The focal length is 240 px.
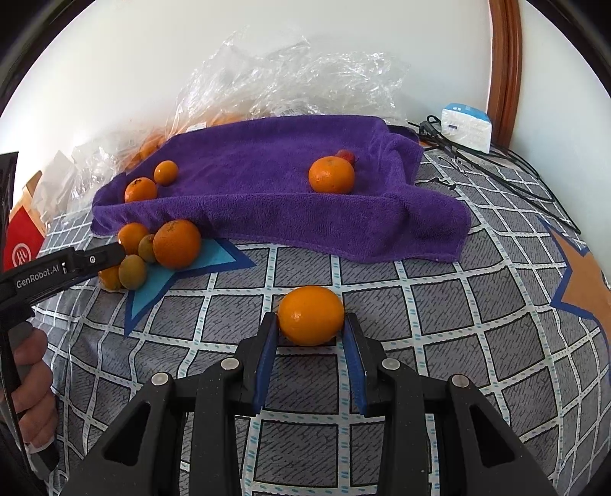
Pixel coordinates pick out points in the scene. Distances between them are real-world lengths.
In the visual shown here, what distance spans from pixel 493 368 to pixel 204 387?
5.54 inches

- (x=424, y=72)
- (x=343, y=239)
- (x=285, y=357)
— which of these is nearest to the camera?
(x=285, y=357)

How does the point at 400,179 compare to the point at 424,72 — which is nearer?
the point at 400,179

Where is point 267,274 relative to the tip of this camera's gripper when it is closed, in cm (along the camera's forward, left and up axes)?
(2.5, 2.9, 2.7)

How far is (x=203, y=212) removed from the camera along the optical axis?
0.162m

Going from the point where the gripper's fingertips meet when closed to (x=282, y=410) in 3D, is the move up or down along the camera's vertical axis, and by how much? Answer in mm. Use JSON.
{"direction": "down", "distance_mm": 36}

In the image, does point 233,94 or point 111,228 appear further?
point 233,94

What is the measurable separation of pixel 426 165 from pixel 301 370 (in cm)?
24.4

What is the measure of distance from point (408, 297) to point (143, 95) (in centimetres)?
64.1

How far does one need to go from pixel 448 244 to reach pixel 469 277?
2.7 cm

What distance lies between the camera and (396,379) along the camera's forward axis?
0.067 meters

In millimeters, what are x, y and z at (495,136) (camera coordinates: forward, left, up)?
(358, -425, 284)

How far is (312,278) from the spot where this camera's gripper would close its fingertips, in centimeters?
3.2

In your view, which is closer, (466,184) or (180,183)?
(466,184)

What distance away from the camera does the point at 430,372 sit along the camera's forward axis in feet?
0.330

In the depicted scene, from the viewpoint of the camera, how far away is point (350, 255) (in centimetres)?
15.3

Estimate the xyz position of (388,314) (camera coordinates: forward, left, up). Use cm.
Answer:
(12.6, -4.4, -3.1)

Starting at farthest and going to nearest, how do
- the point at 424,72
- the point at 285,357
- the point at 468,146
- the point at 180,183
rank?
the point at 424,72 > the point at 468,146 > the point at 180,183 > the point at 285,357

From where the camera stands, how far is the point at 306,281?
5.87 inches

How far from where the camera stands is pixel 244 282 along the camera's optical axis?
0.500ft

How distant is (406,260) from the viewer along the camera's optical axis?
0.150 meters

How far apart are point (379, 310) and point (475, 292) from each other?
0.222ft

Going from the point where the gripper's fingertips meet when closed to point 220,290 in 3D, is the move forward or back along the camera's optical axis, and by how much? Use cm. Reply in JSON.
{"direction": "forward", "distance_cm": 2.0}

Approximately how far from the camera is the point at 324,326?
0.346 ft

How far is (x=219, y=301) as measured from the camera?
0.142 m

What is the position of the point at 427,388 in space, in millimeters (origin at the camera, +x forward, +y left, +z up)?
(66, -41, -45)

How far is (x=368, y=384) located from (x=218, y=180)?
9.75 inches
